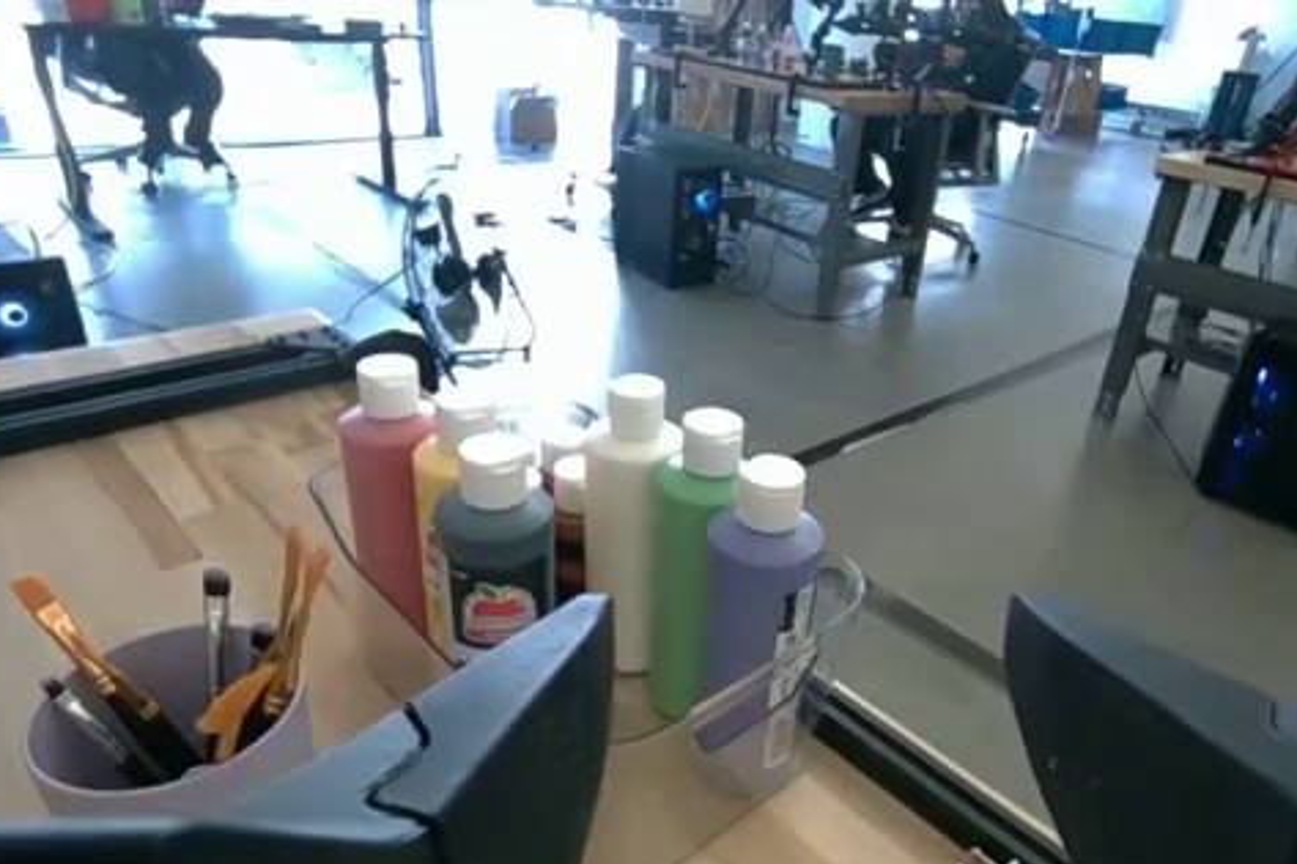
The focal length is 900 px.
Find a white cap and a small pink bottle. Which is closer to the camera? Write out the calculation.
White cap: at (771, 478), depth ≈ 36.1 cm
Small pink bottle: at (388, 423), depth ≈ 42.0 cm
Depths: 36.1 < 42.0
Answer: white cap
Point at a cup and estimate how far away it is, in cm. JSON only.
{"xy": [163, 659], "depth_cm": 30.6}
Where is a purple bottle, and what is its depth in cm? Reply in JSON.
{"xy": [766, 536], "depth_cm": 36.6}
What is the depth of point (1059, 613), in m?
0.098
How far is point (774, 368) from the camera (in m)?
3.061
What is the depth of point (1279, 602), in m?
2.138
